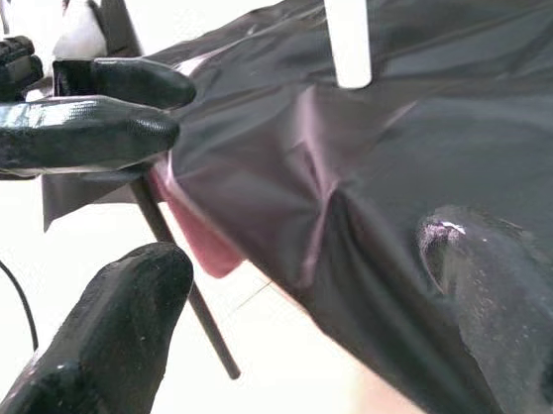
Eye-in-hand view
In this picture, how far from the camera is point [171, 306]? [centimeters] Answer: It's 9.0 cm away.
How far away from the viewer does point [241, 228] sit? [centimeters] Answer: Roughly 21.3 cm from the viewpoint.
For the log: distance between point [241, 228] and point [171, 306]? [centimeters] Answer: I get 12.3 cm.
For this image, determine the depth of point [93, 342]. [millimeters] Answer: It's 62 mm away.
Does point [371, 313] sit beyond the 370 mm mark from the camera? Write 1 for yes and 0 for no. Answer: 0
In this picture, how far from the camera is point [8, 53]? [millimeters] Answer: That's 161 mm.
